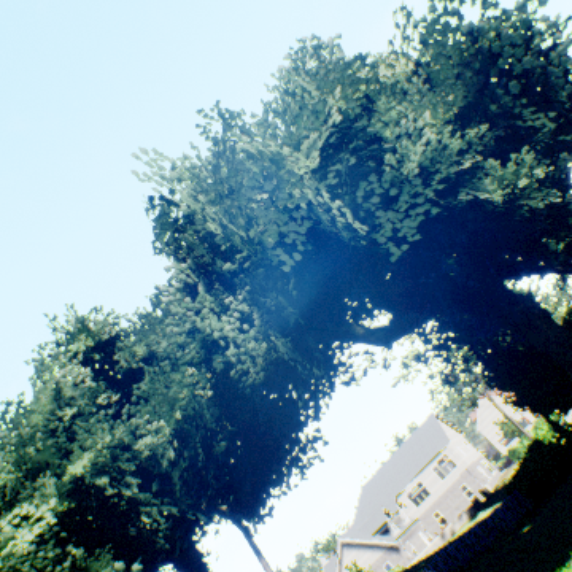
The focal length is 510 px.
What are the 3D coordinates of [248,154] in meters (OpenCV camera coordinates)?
(-1.39, -4.79, 17.95)

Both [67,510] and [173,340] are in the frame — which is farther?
[67,510]

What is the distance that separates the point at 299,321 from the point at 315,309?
3.46 ft

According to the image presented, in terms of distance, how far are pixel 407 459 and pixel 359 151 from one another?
64.1 meters

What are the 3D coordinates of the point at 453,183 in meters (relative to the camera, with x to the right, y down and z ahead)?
(5.61, -3.53, 17.18)

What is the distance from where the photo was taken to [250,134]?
3000 centimetres

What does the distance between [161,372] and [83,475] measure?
7078 millimetres

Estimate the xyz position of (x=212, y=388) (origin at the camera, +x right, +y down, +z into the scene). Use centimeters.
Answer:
(-479, 635, 3281)

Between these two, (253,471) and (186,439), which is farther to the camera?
(253,471)

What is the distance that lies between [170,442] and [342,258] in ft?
70.4

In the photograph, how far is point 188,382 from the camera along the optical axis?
30900mm

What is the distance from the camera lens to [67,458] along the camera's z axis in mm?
33140

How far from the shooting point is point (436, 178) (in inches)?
666

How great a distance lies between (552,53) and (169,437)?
1240 inches

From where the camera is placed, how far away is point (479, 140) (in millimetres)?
20408

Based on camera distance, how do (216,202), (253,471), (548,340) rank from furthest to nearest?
1. (253,471)
2. (548,340)
3. (216,202)

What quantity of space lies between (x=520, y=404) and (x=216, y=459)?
92.1ft

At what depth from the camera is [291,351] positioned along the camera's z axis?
2074 centimetres

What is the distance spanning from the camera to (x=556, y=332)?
23.6 meters

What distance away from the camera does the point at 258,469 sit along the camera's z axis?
39.3 m

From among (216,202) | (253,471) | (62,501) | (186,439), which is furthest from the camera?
(253,471)

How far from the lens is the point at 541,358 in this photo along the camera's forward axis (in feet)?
142

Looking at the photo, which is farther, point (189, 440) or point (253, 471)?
point (253, 471)
